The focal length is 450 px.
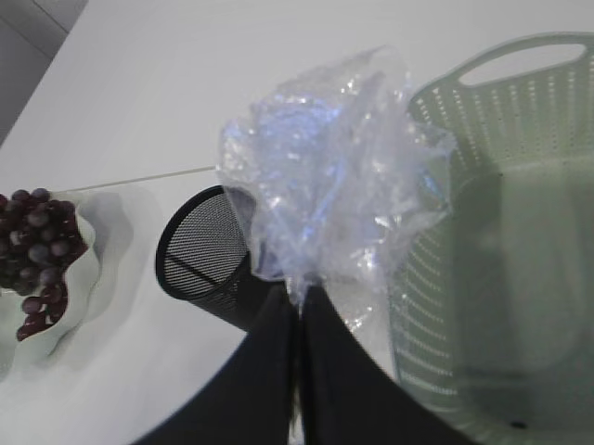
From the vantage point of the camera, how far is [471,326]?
28.8cm

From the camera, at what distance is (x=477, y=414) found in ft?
0.853

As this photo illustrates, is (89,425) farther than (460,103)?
Yes

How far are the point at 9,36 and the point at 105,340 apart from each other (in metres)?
1.180

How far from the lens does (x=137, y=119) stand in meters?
0.643

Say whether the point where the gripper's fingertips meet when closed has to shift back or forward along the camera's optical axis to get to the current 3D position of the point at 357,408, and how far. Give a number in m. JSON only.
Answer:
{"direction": "back", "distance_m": 0.053}

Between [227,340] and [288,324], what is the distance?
29.6cm

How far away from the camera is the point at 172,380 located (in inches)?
14.99

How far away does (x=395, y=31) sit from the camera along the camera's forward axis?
0.464 m

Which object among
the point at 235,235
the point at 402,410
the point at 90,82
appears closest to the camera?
the point at 402,410

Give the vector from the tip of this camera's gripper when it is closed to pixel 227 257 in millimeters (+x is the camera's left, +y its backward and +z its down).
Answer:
(55, -238, 16)

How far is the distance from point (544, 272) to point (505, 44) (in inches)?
7.55

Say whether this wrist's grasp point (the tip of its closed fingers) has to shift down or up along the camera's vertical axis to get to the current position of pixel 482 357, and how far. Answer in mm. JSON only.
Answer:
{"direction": "down", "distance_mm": 67}

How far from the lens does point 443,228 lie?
32.3 centimetres

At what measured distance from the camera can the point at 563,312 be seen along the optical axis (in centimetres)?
26.6

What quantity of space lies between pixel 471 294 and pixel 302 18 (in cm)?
42.3

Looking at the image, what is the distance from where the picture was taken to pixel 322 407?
0.230 ft

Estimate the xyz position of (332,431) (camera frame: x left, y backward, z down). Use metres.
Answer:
(-0.005, -0.062, 0.031)

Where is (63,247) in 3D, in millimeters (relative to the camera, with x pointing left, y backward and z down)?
(245, -477, 44)

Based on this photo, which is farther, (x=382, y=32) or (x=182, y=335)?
(x=382, y=32)

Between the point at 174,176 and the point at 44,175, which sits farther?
the point at 44,175

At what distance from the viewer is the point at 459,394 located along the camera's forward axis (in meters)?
0.270

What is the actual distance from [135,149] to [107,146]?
67mm

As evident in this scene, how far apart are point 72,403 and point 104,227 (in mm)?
199

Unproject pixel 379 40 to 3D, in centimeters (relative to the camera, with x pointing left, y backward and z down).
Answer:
(-8.3, -47.3, -17.1)

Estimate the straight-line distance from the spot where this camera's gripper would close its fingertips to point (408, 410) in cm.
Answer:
5.7

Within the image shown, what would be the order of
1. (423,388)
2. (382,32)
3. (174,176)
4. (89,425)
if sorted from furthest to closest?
(174,176) > (382,32) > (89,425) > (423,388)
